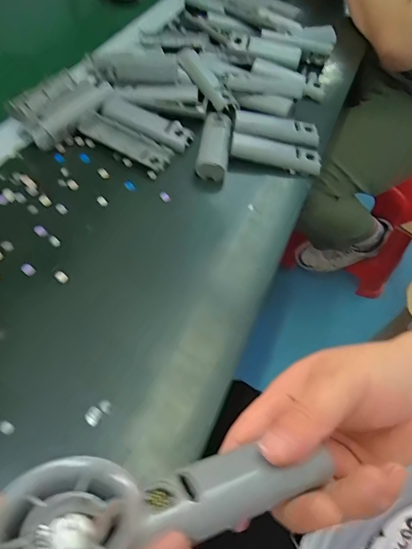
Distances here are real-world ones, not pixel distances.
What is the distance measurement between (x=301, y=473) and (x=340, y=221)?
0.822m

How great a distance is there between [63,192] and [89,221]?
4.9 centimetres

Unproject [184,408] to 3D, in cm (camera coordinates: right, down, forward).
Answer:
(-1.6, 9.8, 28.9)

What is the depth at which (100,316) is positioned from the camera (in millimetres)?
333

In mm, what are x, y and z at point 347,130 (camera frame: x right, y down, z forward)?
(326, -331, 910)

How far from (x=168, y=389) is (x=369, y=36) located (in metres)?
0.801

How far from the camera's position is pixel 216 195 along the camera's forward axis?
426mm

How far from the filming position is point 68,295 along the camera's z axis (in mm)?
335

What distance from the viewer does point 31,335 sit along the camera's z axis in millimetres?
312

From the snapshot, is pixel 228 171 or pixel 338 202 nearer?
pixel 228 171

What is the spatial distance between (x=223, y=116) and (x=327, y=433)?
1.293 ft

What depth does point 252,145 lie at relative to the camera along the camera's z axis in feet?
1.467

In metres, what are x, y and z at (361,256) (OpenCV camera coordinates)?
(0.454, -0.054, 1.158)

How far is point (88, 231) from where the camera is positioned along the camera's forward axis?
0.373 metres

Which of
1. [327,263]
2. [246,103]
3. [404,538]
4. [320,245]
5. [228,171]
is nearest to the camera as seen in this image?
[404,538]

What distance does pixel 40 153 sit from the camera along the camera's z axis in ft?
1.410

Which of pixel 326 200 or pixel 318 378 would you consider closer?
pixel 318 378

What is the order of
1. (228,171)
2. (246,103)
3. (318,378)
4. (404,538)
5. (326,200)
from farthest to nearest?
(326,200), (246,103), (228,171), (404,538), (318,378)

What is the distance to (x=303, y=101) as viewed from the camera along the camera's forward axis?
0.542m

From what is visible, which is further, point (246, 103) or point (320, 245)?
point (320, 245)

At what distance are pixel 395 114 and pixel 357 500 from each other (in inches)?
33.85

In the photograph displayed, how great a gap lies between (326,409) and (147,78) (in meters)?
0.443

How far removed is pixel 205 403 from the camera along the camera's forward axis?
0.952 ft
